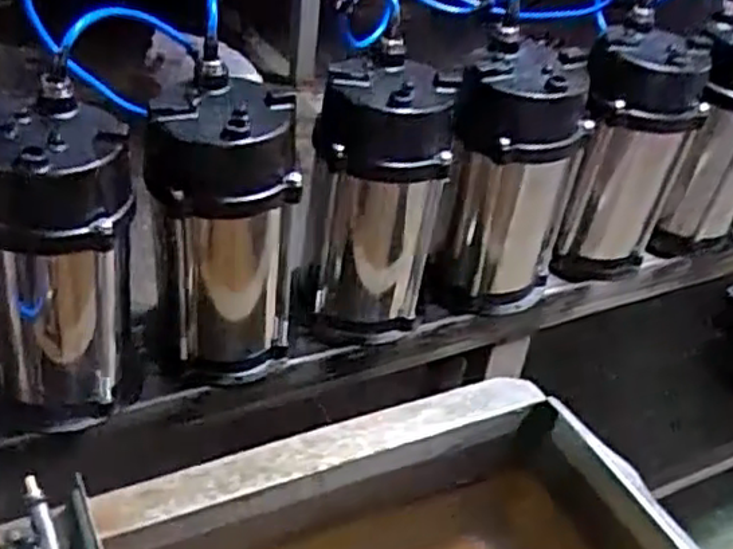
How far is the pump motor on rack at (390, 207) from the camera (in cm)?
80.0
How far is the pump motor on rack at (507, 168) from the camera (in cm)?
82.8
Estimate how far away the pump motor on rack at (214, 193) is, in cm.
73.2
